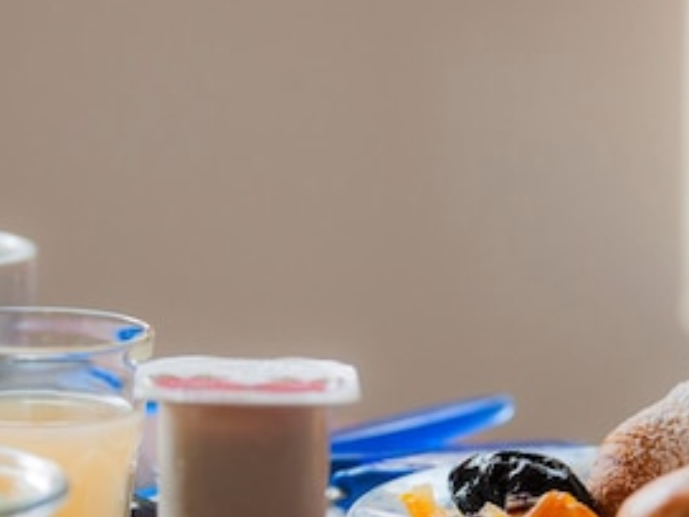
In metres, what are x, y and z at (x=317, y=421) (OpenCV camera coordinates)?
(-0.01, 0.07, 0.86)

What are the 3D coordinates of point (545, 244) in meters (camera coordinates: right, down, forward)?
(0.25, -0.02, 2.46)

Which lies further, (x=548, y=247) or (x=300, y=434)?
(x=548, y=247)

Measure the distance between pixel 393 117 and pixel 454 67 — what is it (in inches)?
3.7

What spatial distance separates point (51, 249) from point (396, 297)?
0.42 m

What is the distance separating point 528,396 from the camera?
251 centimetres

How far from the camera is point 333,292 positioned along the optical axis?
2.44 meters

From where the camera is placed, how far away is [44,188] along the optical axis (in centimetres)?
239

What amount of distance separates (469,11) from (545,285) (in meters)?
0.35

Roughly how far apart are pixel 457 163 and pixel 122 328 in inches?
57.4

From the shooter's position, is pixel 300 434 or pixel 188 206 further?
pixel 188 206

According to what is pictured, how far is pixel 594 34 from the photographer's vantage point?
242 centimetres

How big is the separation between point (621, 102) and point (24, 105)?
719 millimetres

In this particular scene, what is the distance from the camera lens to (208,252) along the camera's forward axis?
2420 mm

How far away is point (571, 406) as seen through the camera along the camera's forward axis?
2508 millimetres

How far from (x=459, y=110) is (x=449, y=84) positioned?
0.11 feet

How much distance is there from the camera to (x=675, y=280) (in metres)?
2.48

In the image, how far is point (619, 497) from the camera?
983mm

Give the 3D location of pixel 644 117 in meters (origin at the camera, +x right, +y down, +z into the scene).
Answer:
(0.36, -0.17, 2.45)

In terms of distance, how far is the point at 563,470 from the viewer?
99cm
